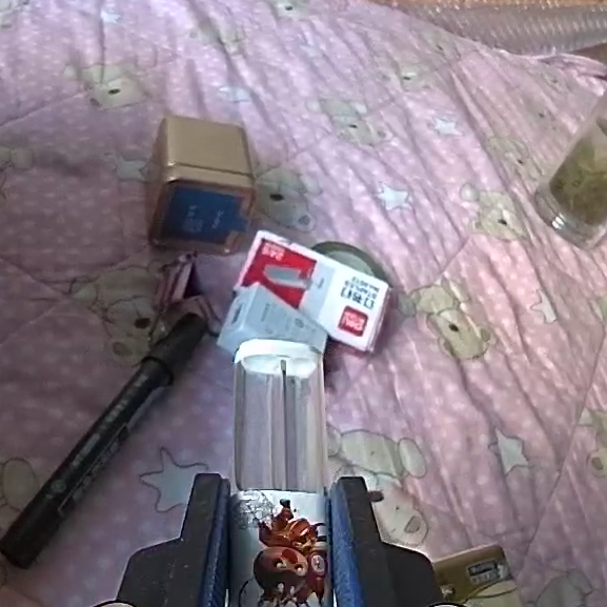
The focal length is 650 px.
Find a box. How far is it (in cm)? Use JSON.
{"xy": [337, 297], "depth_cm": 31.0}
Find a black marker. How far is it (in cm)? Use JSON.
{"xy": [33, 529], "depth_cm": 20.5}
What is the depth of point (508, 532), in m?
0.28
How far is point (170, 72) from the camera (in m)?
0.42
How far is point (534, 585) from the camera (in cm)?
27.0
